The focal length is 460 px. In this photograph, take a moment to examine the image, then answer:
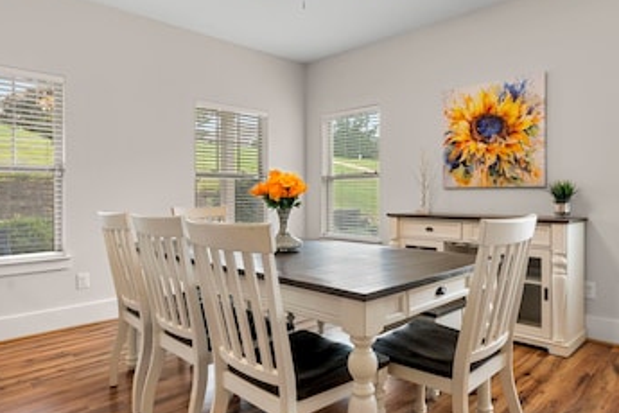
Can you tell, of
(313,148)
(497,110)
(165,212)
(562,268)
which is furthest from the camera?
(313,148)

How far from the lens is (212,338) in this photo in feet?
5.53

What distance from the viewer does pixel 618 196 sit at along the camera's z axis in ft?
9.97

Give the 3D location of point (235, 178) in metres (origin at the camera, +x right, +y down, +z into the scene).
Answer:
(-0.74, -0.29, 4.96)

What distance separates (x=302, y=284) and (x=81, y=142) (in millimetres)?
2985

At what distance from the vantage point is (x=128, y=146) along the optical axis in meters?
4.14

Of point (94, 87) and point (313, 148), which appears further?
point (313, 148)

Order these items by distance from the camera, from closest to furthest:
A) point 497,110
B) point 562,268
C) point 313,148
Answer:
point 562,268
point 497,110
point 313,148

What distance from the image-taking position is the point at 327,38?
15.2 ft

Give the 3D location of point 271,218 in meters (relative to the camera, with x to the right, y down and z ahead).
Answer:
(-0.38, 0.13, 5.06)

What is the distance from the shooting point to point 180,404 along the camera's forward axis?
7.88 feet

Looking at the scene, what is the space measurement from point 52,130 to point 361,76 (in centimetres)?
286

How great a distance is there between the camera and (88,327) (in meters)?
3.81

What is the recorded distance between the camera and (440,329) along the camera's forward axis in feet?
6.24

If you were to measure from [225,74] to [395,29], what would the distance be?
1747 mm

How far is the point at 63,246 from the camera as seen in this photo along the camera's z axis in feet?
12.5

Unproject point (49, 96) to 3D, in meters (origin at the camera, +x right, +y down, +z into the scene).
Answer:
(-1.99, -0.85, 3.79)

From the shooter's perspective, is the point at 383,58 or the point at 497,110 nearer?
the point at 497,110

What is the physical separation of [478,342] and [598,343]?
218 centimetres

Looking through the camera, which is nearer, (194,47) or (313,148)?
(194,47)

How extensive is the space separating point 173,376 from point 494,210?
2.72 metres

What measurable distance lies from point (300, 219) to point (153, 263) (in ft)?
11.6

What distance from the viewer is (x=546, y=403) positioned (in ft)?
7.40
